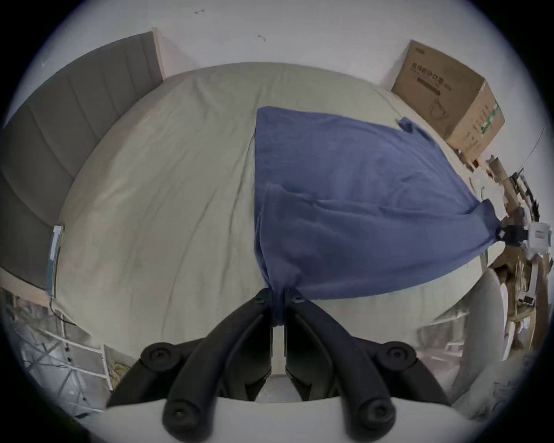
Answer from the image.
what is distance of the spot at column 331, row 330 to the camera Roughly 60 millimeters.
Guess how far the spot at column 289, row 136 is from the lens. Looks like 261 millimeters.
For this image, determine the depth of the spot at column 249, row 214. Roughly 187 millimeters.
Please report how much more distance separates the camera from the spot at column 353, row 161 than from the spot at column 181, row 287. by 99 millimeters
